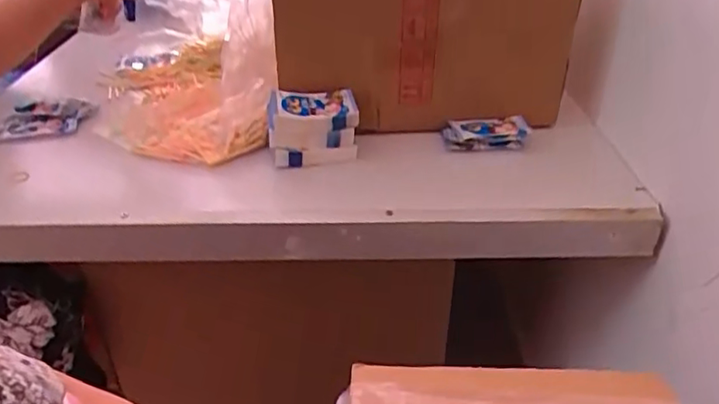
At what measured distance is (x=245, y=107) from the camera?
0.77 metres

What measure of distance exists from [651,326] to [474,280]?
33.7 cm

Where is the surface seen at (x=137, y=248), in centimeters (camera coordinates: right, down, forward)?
(-24.0, 5.1, 64.3)

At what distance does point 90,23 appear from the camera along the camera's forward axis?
0.83 m

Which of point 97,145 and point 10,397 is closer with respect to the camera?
point 10,397

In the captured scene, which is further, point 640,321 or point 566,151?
point 640,321

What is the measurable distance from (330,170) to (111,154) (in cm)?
29.5

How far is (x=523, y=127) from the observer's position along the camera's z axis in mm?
758

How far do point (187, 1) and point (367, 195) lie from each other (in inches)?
19.43

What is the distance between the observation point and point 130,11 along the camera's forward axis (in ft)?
3.30

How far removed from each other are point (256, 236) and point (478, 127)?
30.9 cm

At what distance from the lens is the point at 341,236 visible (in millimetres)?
636

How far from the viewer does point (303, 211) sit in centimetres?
63.3

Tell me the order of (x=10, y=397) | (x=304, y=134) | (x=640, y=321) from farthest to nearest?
(x=640, y=321)
(x=304, y=134)
(x=10, y=397)

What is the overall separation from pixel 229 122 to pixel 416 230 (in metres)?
0.26

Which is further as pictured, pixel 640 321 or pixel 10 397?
pixel 640 321

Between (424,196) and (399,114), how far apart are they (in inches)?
7.72

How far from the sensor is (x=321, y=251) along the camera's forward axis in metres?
0.65

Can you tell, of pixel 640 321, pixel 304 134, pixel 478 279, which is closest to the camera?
pixel 304 134

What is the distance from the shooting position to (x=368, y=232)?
63.6 cm

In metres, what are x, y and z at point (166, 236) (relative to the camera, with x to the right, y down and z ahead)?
(-0.206, 0.037, 0.637)

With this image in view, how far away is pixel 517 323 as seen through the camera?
35.29 inches

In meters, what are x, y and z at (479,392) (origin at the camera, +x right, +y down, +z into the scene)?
(0.089, 0.141, 0.440)
